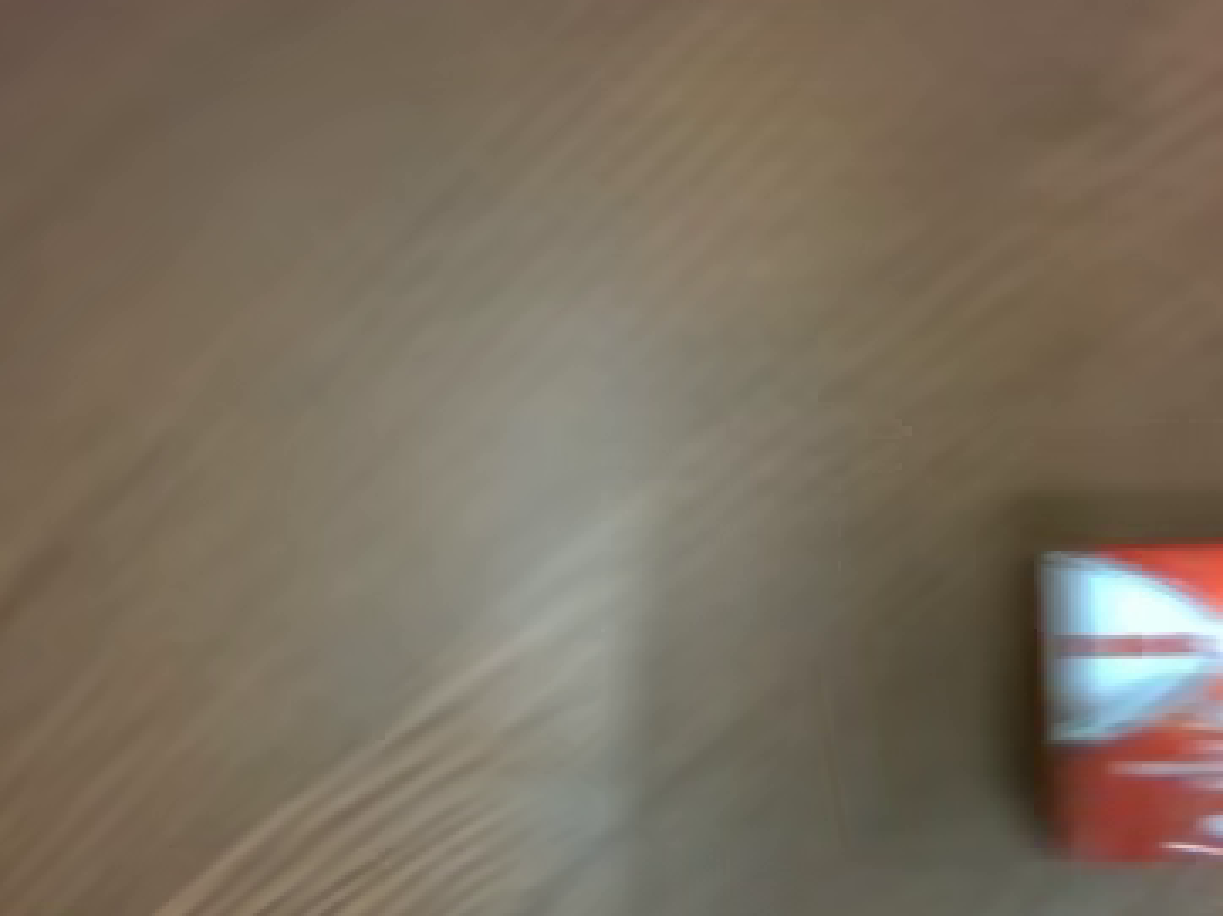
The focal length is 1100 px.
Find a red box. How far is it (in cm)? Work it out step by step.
Location: (1190, 627)
Opposite edges: (1188, 546), (1206, 853)
Size in pixels = √((1206 − 1188)² + (853 − 546)²) = 308 px
Actual size ≈ 8.4 cm
Depth = focal length × actual size / size in pixels = 1100 × 8.4 / 308 = 30.0 cm
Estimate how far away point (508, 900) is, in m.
0.348
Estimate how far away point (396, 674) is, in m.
0.351
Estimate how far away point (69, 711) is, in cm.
36.3
